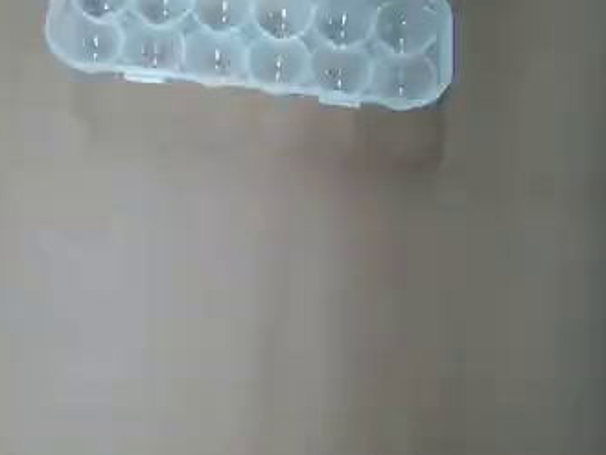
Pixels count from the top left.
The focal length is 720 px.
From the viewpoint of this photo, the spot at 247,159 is 60.2 cm away.
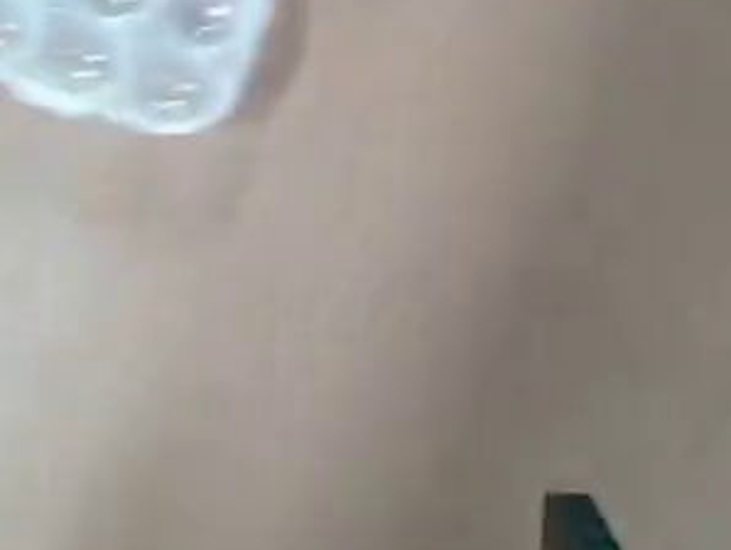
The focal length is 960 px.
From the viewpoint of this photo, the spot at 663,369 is 52.6 cm away.
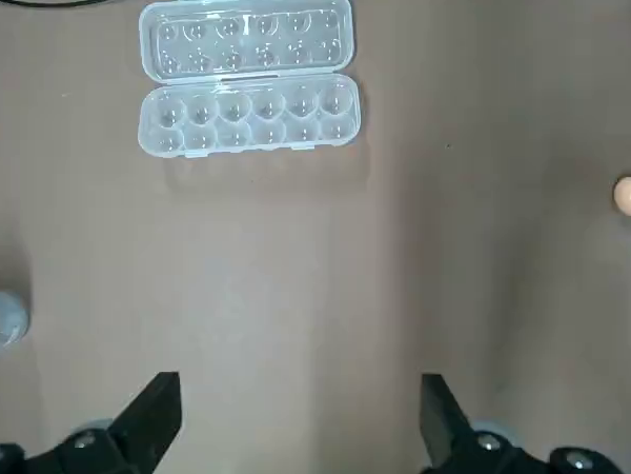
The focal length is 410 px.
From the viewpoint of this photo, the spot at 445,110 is 60.2 cm away.
